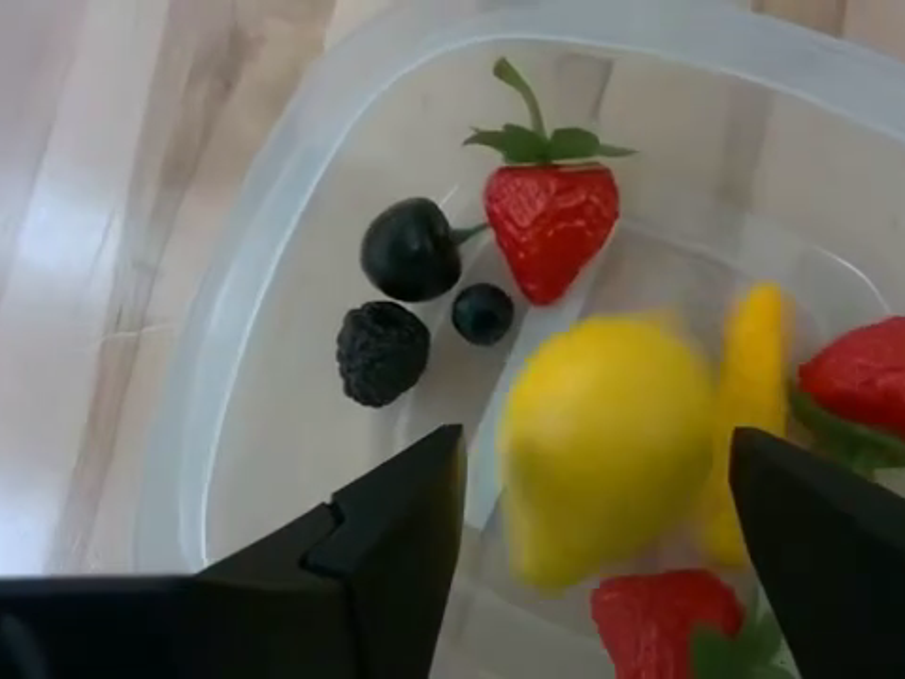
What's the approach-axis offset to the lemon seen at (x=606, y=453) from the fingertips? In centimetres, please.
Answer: 0.7
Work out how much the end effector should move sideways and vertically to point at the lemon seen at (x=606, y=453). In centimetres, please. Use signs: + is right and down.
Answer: [0.2, 0.4]
